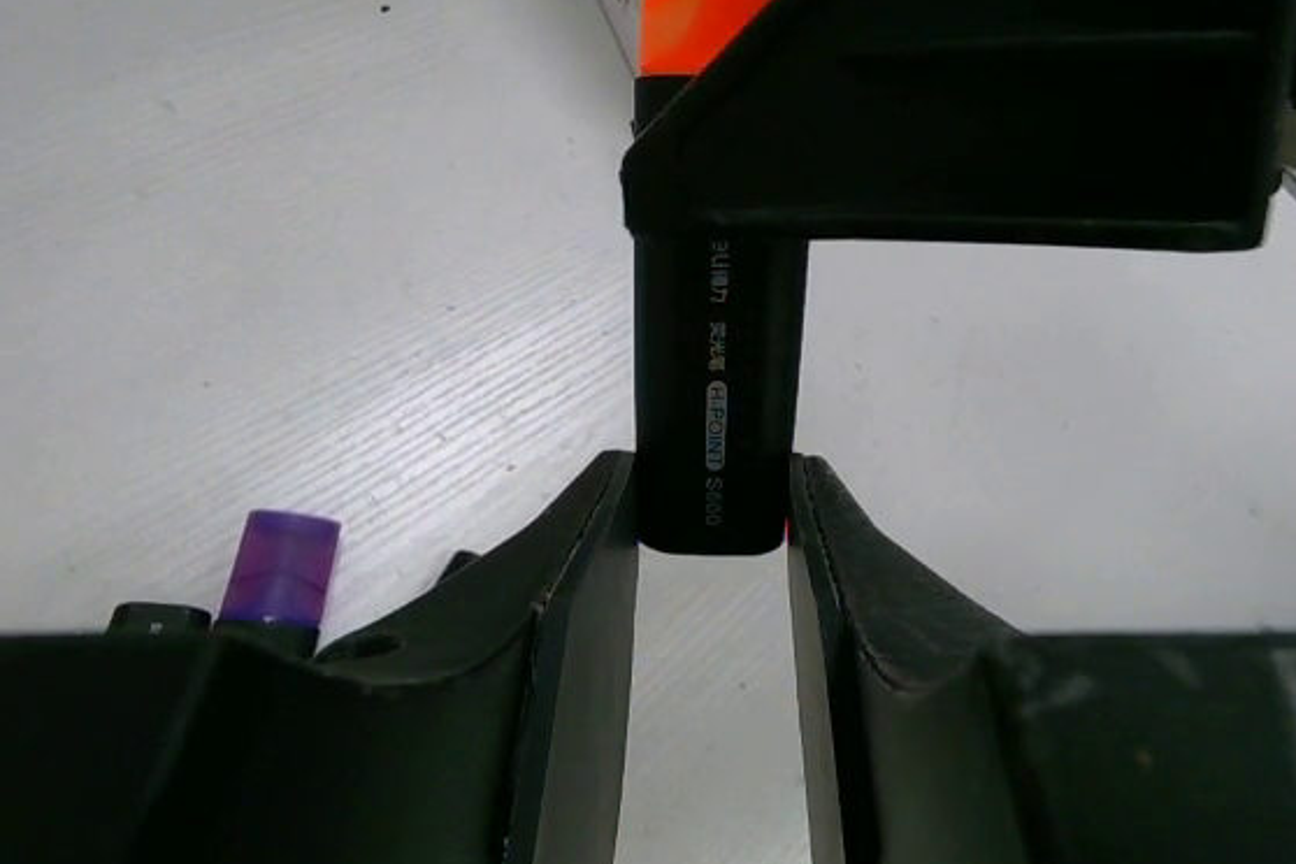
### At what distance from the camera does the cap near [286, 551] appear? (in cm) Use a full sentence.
The z-distance from the camera to the cap near [286, 551] is 26.0 centimeters.

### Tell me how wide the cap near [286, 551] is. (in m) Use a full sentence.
The true width of the cap near [286, 551] is 0.026 meters.

